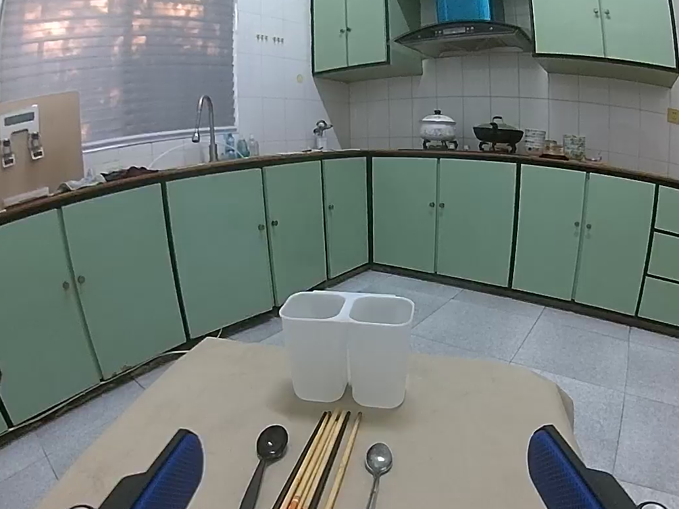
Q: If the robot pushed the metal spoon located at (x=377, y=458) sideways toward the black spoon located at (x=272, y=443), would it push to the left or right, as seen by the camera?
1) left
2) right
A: 1
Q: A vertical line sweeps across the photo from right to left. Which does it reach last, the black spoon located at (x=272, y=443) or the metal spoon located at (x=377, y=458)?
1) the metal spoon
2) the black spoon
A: 2
